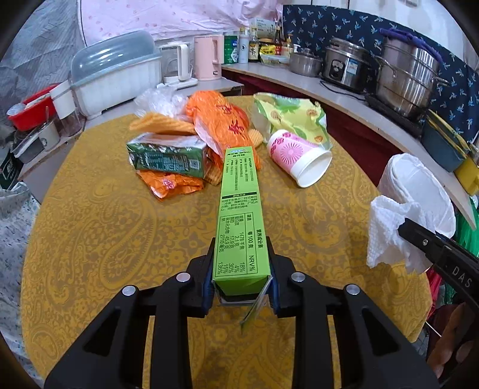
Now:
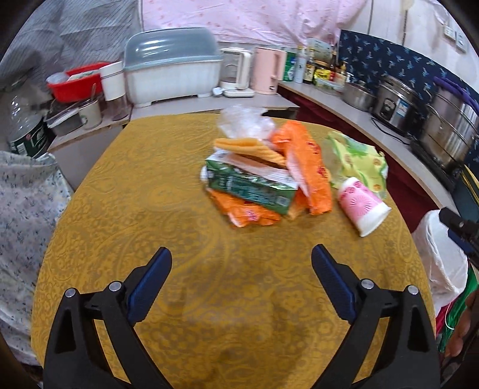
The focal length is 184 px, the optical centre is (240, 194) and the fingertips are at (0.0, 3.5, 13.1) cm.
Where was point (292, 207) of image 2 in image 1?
[213, 170]
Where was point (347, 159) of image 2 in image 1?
[274, 115]
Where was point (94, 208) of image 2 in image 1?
[54, 214]
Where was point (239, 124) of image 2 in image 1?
[151, 106]
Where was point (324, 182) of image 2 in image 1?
[238, 138]
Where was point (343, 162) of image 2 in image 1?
[270, 119]
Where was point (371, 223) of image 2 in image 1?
[308, 170]
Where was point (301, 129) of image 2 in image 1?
[210, 95]
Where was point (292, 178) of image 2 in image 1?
[201, 140]
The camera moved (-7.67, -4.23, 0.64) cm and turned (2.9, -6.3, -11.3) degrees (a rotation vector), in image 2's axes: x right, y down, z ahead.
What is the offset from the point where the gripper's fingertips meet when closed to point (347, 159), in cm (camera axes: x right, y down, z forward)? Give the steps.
Same point in image 1: (274, 115)
Lens distortion: too large to triangulate
Estimated depth ~ 28.9 cm
Right of the camera ~ 19.3 cm
Down from the camera ~ -6.2 cm
Offset = (right, down, depth) - fingertips = (19.3, -6.2, 28.9) - (0.0, 3.5, 13.1) = (19.3, -9.7, 15.8) cm
Would the fingertips close on that exact spot? no
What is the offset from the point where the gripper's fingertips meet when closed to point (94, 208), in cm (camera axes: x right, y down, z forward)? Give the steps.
Same point in image 1: (54, 214)
Lens distortion: too large to triangulate
Estimated depth ~ 23.7 cm
Right of the camera ~ -24.6 cm
Down from the camera ~ 2.5 cm
Offset = (right, down, depth) - fingertips = (-24.6, 2.5, 23.7) - (0.0, 3.5, 13.1) = (-24.6, -1.0, 10.6) cm
Would the fingertips close on that exact spot? no
